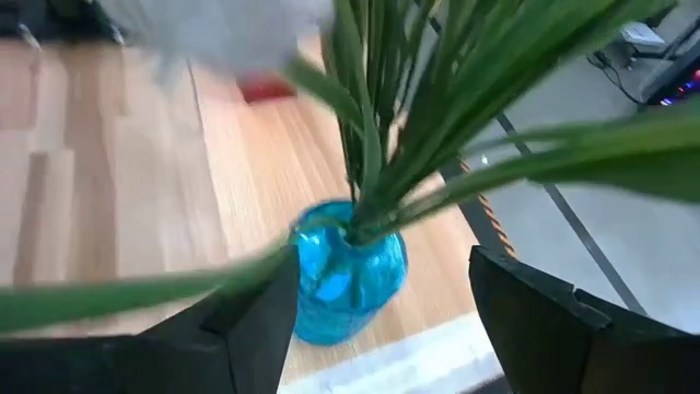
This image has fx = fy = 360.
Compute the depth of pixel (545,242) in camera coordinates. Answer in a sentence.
It's roughly 5.3 ft from the lens.
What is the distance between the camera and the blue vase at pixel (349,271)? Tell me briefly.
Looks like 0.6 ft.
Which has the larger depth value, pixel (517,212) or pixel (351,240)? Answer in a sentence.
Pixel (517,212), it's more distant.
